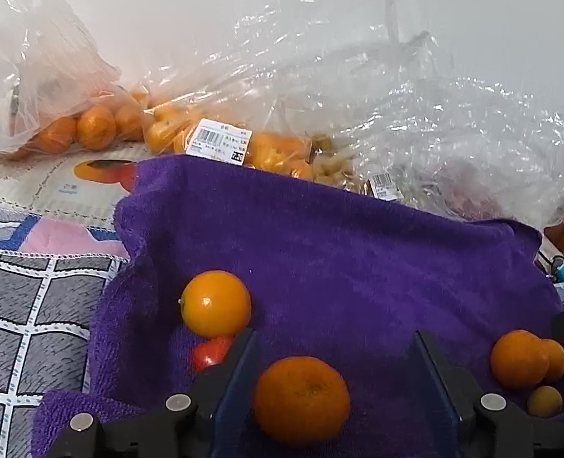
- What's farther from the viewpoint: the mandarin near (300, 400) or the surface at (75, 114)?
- The surface at (75, 114).
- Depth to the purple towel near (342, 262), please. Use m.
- Around 0.244 m.
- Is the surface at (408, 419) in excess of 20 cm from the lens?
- Nope.
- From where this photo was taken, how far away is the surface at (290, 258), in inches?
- Around 9.1 in.
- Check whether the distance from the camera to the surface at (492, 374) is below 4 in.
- Nope.
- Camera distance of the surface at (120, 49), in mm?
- Around 313 mm.
